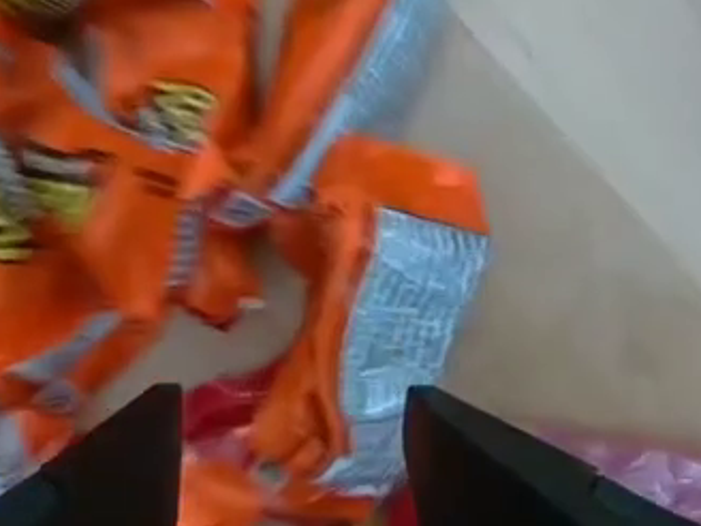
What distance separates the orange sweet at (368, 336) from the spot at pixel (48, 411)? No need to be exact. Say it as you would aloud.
seven centimetres
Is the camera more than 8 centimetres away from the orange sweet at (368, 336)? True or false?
true
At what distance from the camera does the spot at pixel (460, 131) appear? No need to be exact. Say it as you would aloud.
fifteen centimetres
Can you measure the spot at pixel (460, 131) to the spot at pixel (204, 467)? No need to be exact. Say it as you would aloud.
nine centimetres
